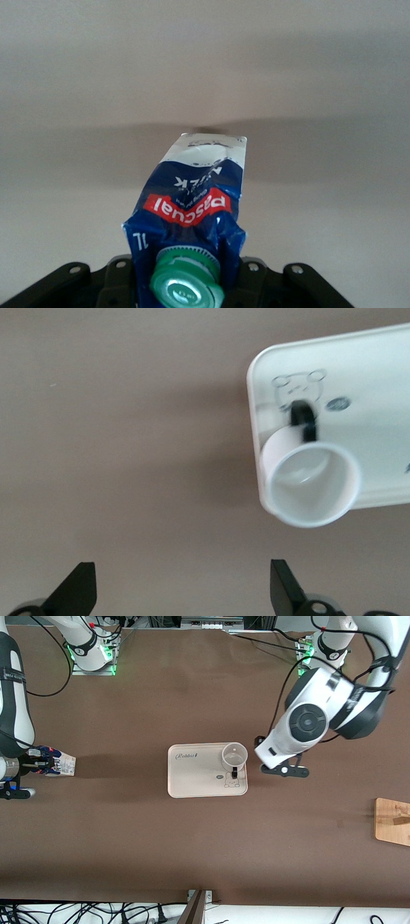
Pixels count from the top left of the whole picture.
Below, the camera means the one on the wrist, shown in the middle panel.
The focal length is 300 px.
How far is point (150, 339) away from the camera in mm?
333

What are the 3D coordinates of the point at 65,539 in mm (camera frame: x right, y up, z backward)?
(-210, -116, -445)

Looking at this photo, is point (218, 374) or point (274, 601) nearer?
point (274, 601)

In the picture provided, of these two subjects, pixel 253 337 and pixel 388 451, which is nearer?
pixel 253 337

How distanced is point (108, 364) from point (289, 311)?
0.212m

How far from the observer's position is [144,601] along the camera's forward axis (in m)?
0.488

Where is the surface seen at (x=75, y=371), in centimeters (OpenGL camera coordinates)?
(-15.5, 10.7, -34.9)

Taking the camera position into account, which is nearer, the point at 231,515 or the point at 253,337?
the point at 253,337

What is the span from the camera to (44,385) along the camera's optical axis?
357 mm

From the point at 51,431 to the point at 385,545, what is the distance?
19.22 inches

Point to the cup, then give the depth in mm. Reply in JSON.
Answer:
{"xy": [310, 485], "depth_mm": 387}

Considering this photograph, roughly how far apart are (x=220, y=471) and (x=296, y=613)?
11.46 inches

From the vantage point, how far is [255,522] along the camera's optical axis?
1.382ft

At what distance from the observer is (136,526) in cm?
43.2

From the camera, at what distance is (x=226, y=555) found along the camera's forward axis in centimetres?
44.5

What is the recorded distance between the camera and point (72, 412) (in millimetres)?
369

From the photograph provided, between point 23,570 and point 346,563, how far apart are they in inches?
19.78

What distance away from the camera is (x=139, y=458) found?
390 mm
